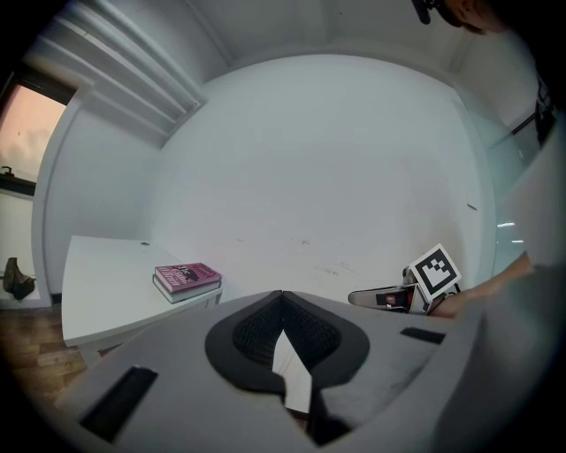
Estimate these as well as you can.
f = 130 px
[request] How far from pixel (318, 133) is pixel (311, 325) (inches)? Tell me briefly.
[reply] Roughly 27.2 inches in a straight line.
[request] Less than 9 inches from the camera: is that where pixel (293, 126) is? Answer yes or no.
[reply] no
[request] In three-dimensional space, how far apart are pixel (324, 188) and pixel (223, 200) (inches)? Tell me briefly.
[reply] Best guess: 19.0 inches.
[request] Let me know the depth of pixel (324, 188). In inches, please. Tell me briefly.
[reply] Roughly 19.8 inches from the viewpoint.
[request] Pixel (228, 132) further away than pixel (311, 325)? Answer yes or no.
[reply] yes
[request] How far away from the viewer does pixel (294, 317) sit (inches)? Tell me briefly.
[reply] Looks like 3.4 inches.
